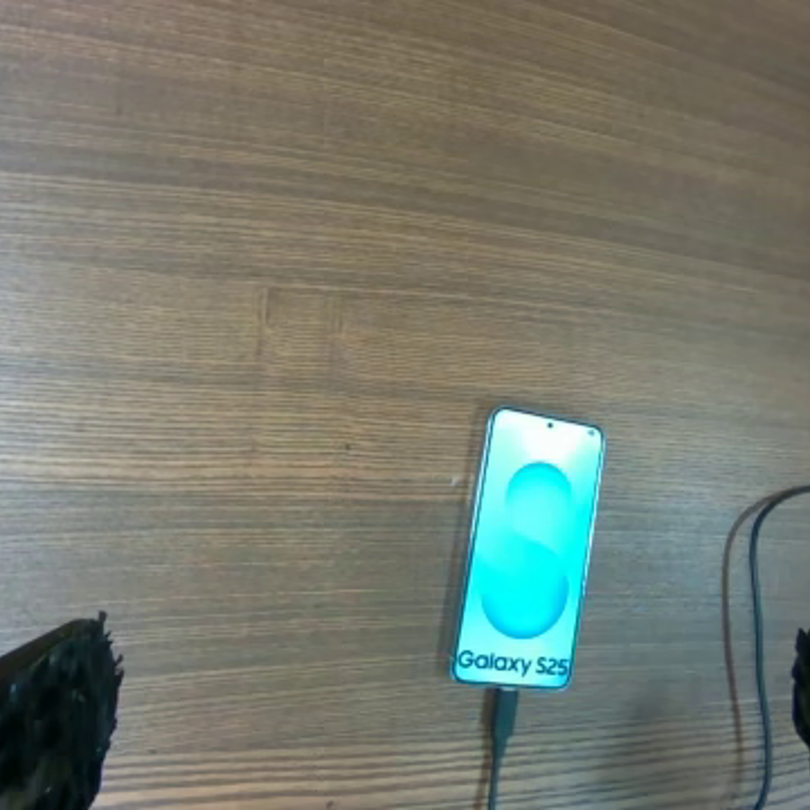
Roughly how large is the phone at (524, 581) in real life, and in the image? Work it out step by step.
Physical span: about 14.4 cm
Edges: (509, 684), (549, 417)
Span in pixels = sqrt((549 - 509)^2 + (684 - 417)^2) = 270 px
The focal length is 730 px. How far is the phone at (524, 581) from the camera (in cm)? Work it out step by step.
Depth = focal length * physical span / span in pixels = 730 * 14.4 / 270 = 38.9 cm
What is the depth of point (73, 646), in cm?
8.5
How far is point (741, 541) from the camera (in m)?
0.455
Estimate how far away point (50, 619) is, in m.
0.318
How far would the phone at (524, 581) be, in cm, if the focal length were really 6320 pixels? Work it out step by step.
Depth = focal length * physical span / span in pixels = 6320 * 14.4 / 270 = 337.1 cm
